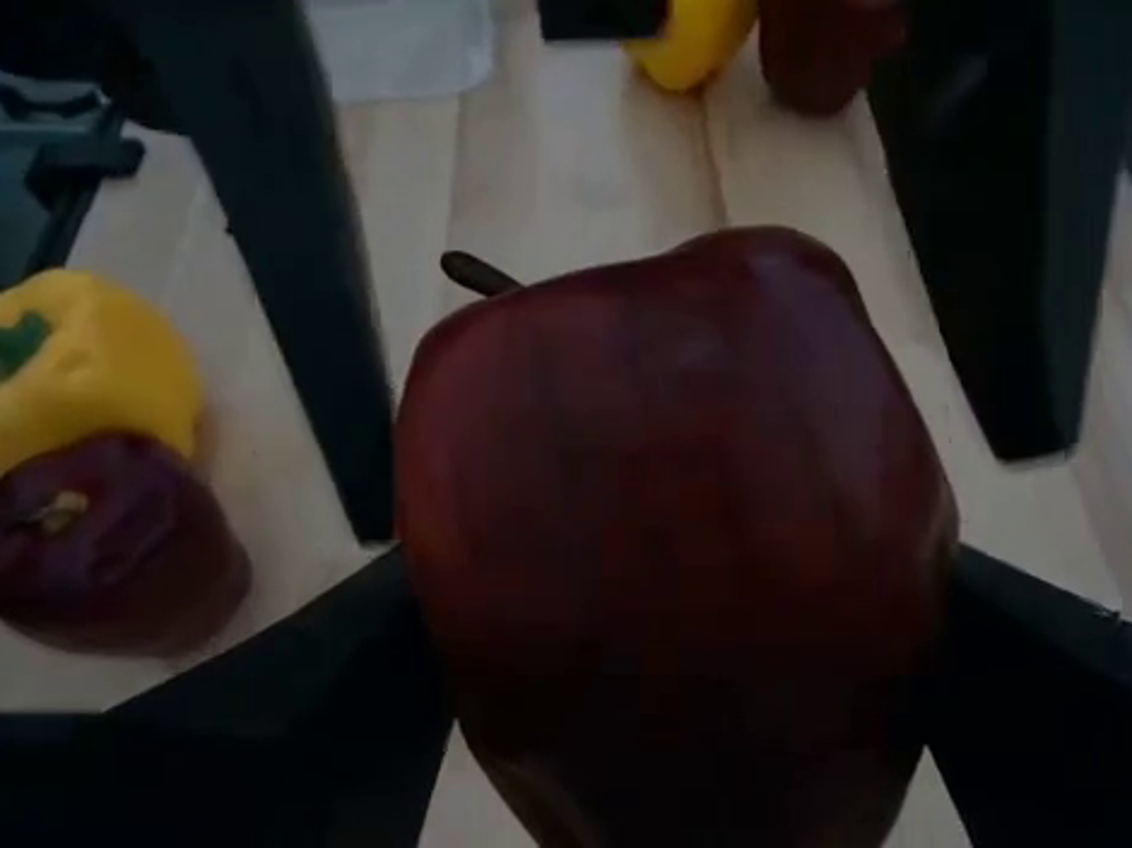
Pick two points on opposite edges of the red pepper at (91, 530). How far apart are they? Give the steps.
True size: about 6.9 cm
Opposite edges: (53, 453), (153, 654)
Size in pixels = sqrt((153 - 53)^2 + (654 - 453)^2) = 225 px
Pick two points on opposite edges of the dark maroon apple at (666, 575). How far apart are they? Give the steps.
True size: about 5.3 cm
Opposite edges: (437, 640), (950, 495)
Size in pixels = sqrt((950 - 437)^2 + (640 - 495)^2) = 533 px
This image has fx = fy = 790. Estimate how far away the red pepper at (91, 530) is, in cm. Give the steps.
Distance from the camera = focal length * true size / size in pixels = 790 * 6.9 / 225 = 24.2 cm
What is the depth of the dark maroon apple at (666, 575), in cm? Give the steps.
Distance from the camera = focal length * true size / size in pixels = 790 * 5.3 / 533 = 7.9 cm
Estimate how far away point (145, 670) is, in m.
0.279
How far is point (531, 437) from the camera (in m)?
0.074
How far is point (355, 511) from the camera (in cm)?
8.3
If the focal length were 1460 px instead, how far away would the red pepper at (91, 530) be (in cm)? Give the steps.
Distance from the camera = focal length * true size / size in pixels = 1460 * 6.9 / 225 = 44.8 cm
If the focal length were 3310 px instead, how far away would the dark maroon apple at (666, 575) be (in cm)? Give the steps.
Distance from the camera = focal length * true size / size in pixels = 3310 * 5.3 / 533 = 32.9 cm
